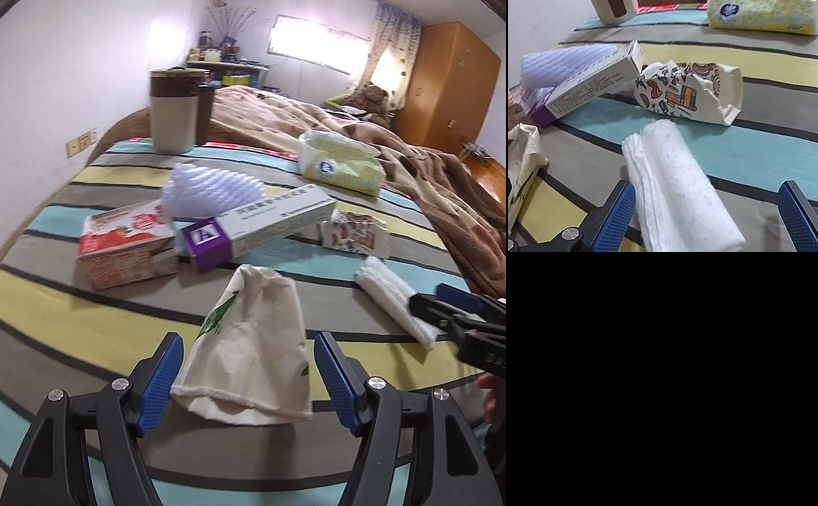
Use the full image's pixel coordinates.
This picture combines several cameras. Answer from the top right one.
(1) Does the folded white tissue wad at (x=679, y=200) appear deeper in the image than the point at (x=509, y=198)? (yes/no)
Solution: no
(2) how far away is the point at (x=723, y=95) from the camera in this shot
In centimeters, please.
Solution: The depth is 16.9 centimeters.
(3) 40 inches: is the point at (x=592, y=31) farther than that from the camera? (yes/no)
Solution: no
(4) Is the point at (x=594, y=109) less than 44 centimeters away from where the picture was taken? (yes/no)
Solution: yes
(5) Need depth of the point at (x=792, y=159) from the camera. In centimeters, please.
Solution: The camera is 13.4 centimeters from the point at (x=792, y=159).
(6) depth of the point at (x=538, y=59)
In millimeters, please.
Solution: Roughly 224 millimeters from the viewpoint.
